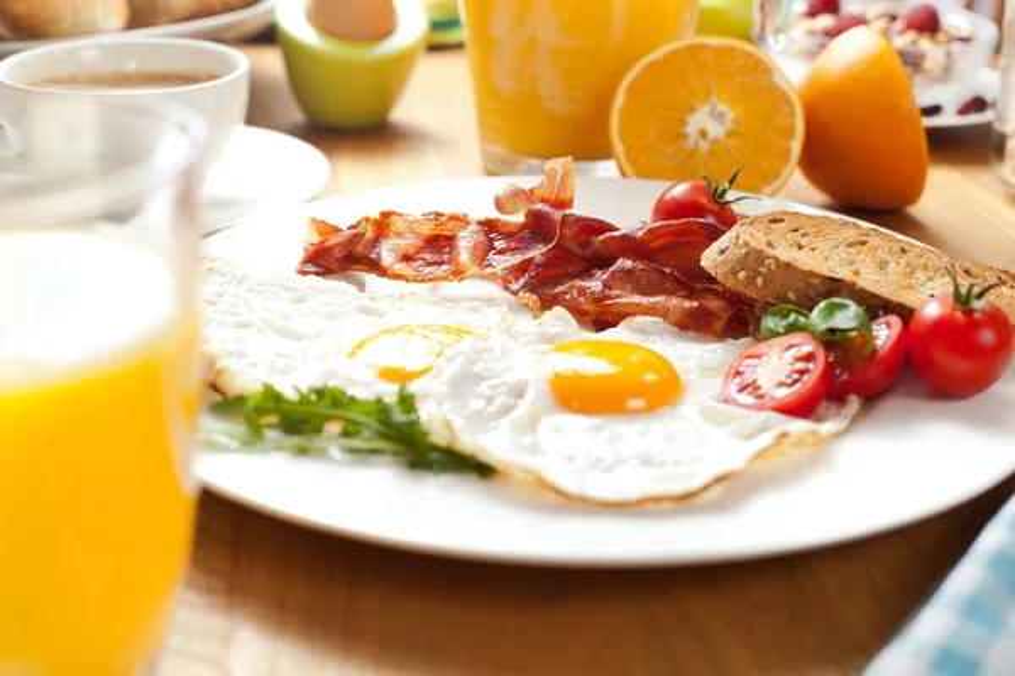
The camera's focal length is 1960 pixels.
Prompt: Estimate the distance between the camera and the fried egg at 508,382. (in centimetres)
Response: The fried egg at 508,382 sits about 57.7 centimeters away.

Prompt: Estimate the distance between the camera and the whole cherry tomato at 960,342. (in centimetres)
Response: The whole cherry tomato at 960,342 sits about 58.2 centimeters away.

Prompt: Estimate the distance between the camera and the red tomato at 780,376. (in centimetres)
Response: The red tomato at 780,376 sits about 58.4 centimeters away.

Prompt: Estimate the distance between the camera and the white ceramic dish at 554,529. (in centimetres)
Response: The white ceramic dish at 554,529 sits about 51.2 centimeters away.

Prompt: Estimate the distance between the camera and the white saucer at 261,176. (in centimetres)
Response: The white saucer at 261,176 sits about 82.5 centimeters away.

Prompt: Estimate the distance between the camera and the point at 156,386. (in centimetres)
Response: The point at 156,386 sits about 41.6 centimeters away.

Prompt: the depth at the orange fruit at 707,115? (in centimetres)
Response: The orange fruit at 707,115 sits about 81.3 centimeters away.

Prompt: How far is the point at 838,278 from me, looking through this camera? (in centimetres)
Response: 63.3 centimeters.

